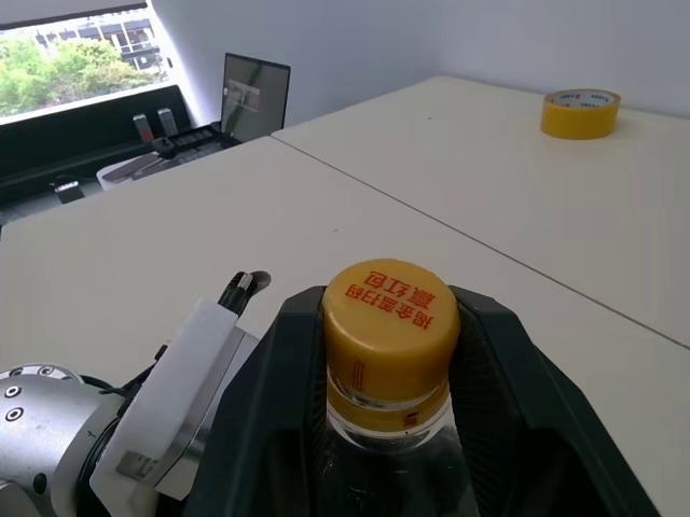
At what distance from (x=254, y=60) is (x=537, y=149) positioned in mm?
609

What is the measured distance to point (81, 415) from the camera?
0.14 m

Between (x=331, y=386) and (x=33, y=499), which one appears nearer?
(x=331, y=386)

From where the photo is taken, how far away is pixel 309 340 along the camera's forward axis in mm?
70

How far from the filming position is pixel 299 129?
674 mm

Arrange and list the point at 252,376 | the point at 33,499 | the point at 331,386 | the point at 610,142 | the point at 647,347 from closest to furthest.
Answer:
the point at 252,376 < the point at 331,386 < the point at 33,499 < the point at 647,347 < the point at 610,142

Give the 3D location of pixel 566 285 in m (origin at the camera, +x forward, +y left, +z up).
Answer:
(0.314, -0.167, -0.023)

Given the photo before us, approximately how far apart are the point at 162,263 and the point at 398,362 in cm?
37.6

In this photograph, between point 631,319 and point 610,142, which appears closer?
point 631,319

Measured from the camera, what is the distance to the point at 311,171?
53.2 centimetres

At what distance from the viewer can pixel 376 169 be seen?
513 mm

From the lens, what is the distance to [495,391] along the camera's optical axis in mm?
65

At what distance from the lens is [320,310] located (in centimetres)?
8.1

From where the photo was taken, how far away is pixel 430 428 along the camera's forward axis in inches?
3.49

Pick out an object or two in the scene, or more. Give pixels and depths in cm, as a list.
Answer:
- table (356, 194): 47.0 cm
- laptop (256, 96): 88.6 cm
- bottle (388, 458): 9.5 cm

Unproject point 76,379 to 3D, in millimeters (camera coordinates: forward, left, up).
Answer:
(171, 107, -50)

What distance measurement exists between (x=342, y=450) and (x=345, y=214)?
1.157 ft

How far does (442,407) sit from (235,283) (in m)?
0.09
